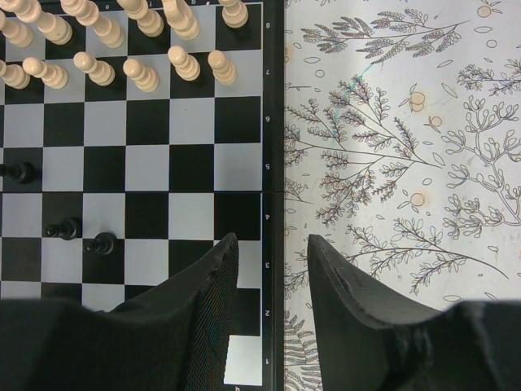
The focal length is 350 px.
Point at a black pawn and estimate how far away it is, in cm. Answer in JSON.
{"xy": [100, 244], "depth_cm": 23.9}
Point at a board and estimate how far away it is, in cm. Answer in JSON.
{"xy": [158, 160], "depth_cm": 24.2}
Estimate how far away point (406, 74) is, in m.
0.242
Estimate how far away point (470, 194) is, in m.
0.236
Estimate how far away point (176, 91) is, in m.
0.242
